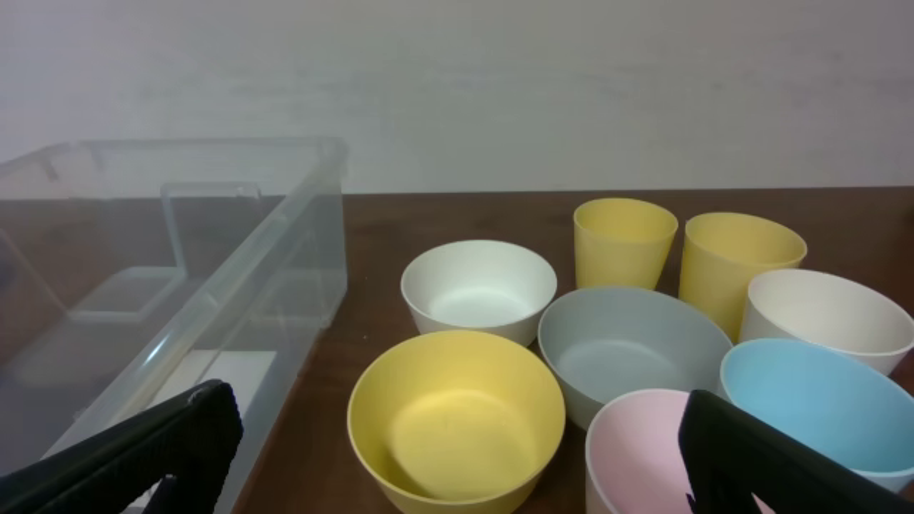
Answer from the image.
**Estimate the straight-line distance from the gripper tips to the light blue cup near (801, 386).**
about 22.9 centimetres

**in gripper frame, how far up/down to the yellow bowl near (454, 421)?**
14.8 centimetres down

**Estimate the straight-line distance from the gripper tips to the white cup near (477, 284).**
about 31.5 centimetres

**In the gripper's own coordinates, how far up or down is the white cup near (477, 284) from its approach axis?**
12.3 centimetres down

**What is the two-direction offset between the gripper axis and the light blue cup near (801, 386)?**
17.8 centimetres right / 8.7 centimetres down

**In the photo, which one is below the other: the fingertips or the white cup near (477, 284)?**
the fingertips

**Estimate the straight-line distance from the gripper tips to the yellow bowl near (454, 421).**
about 21.3 centimetres

